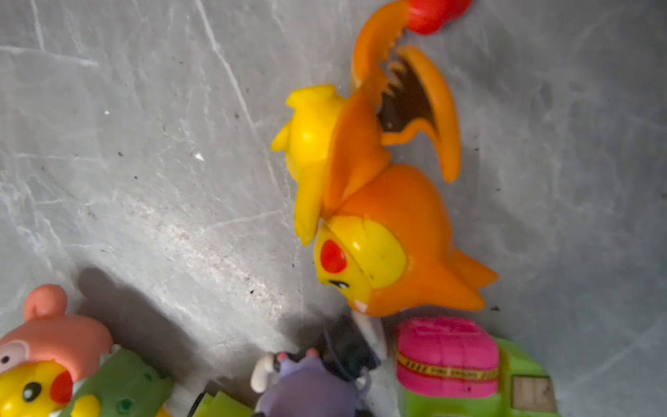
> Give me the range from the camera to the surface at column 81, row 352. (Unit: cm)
Around 10.6 centimeters.
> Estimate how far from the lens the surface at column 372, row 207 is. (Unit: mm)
I'd say 81 millimeters.
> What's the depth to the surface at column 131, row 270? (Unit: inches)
Approximately 5.0 inches.
